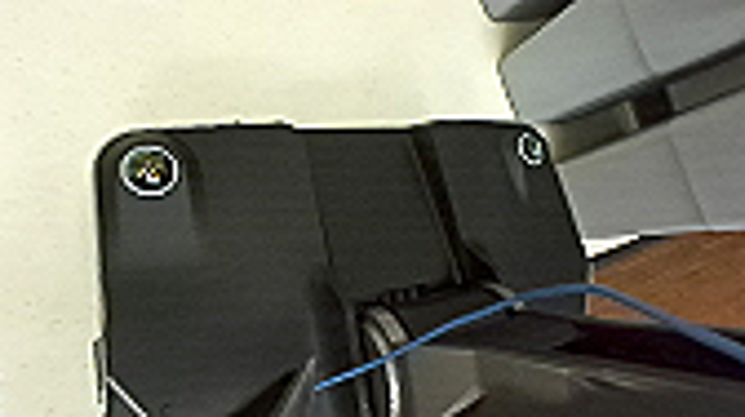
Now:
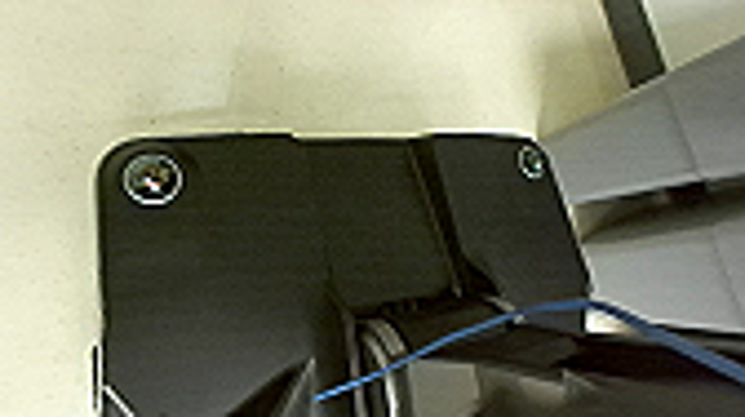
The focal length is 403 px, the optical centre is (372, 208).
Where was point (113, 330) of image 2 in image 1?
[113, 323]
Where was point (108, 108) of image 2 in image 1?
[104, 101]
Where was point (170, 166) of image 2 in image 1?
[166, 157]
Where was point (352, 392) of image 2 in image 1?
[354, 378]
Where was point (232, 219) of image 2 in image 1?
[231, 210]
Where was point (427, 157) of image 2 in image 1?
[427, 146]
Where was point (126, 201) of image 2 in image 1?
[123, 192]
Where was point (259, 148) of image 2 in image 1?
[256, 138]
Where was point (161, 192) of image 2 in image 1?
[158, 183]
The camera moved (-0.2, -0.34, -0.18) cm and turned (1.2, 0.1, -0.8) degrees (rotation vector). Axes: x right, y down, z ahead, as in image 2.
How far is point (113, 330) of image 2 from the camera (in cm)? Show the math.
Same point in image 1: (113, 323)
Lens distortion: small
Corrected for the turn = (113, 323) rotated by (-1.2, -0.1, 0.8) degrees = (109, 329)
Disparity in x = 109 − 113 = -4 px, too small to triangulate
Depth by eye ≈ 38.6 cm
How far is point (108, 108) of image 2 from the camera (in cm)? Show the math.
Same point in image 1: (104, 101)
Lens distortion: small
Corrected for the turn = (104, 101) rotated by (-1.2, -0.1, 0.8) degrees = (106, 106)
Disparity in x = 106 − 108 = -2 px, too small to triangulate
Depth by eye ≈ 68.4 cm
